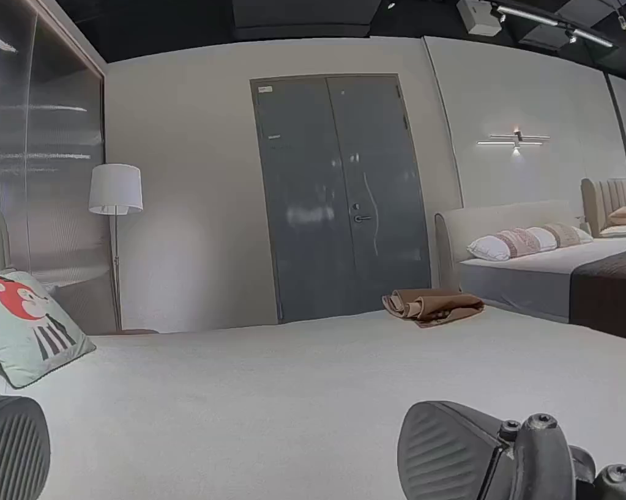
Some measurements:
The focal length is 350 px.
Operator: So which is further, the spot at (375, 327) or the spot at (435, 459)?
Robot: the spot at (375, 327)
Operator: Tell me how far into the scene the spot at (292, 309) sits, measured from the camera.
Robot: approx. 297 cm
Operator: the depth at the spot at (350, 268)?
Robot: approx. 307 cm
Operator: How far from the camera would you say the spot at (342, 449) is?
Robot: approx. 46 cm
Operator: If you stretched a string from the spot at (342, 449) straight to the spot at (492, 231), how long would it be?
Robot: approx. 306 cm
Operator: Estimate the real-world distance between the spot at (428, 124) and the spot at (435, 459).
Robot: approx. 357 cm
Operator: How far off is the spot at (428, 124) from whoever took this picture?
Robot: approx. 322 cm
